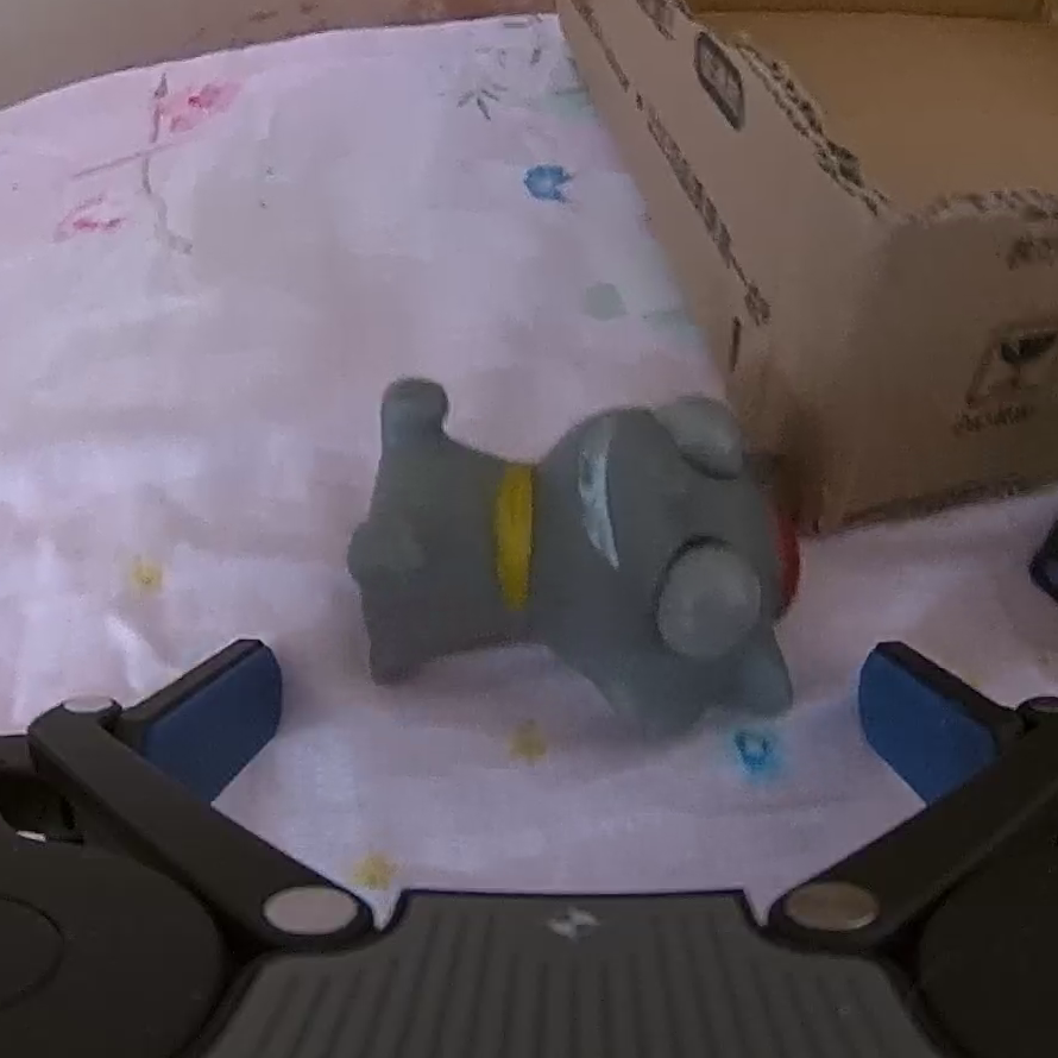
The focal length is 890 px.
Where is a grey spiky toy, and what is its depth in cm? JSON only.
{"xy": [637, 550], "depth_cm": 12.4}
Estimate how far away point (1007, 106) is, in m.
0.278
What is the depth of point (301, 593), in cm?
15.6
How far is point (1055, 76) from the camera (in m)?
0.301
